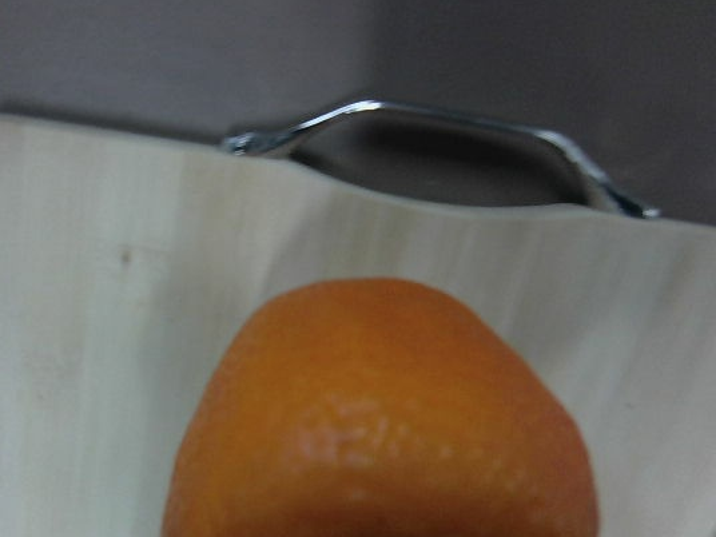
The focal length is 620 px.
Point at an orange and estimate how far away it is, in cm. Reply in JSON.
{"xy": [382, 470], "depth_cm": 10.6}
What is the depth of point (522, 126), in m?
0.175
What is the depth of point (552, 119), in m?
0.175
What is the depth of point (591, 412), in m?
0.197
